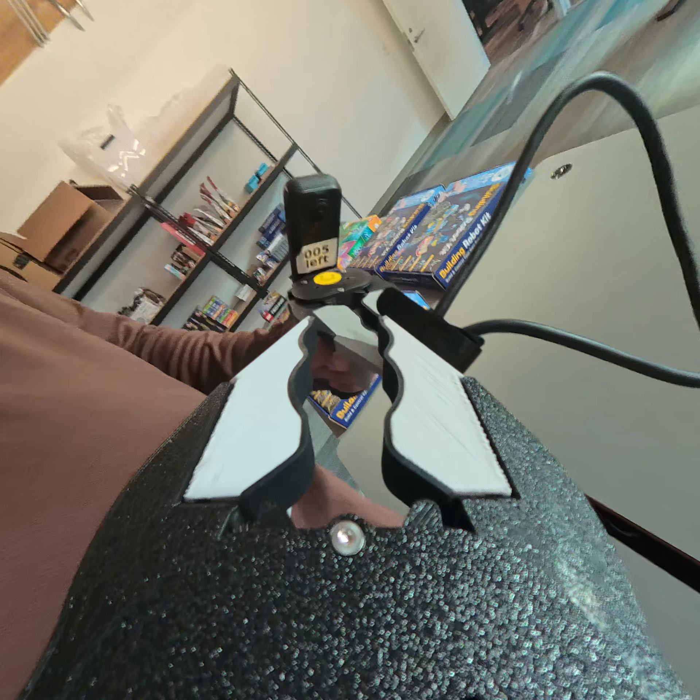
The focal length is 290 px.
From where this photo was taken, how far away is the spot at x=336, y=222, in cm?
25.1 cm.
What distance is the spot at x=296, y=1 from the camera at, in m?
2.802 m.
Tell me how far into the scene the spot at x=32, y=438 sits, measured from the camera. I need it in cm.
15.8 cm.
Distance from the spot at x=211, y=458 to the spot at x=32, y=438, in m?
0.165 m.
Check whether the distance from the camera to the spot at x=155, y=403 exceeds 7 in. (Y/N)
Y.
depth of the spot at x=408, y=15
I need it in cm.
309.1 cm.
